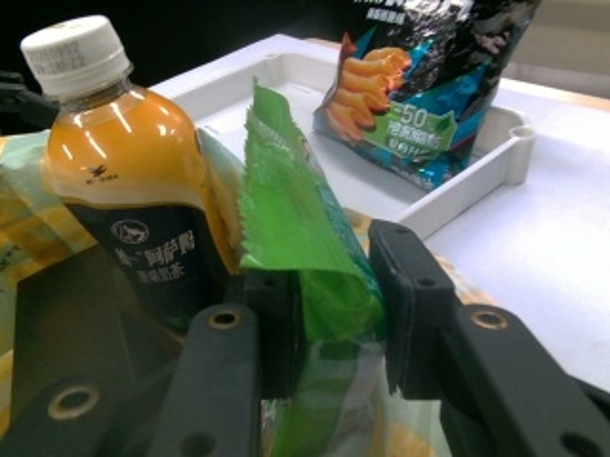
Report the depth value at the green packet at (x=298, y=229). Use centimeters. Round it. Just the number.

8

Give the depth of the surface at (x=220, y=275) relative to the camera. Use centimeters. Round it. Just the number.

19

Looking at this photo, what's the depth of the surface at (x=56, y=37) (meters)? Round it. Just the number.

0.13

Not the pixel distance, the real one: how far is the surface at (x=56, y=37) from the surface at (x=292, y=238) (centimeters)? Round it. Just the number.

11

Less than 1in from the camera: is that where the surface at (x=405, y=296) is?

no

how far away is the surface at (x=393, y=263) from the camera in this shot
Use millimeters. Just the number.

83

